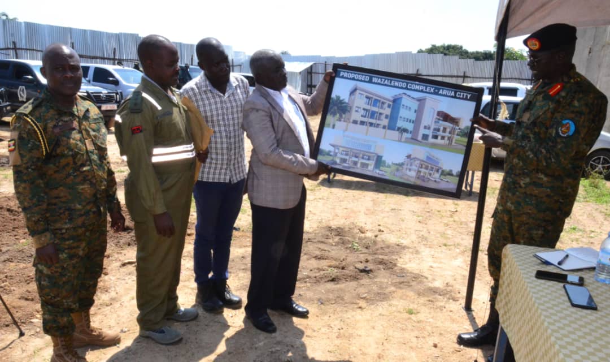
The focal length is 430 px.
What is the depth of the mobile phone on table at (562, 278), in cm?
209.2
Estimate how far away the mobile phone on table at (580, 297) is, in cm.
191.0
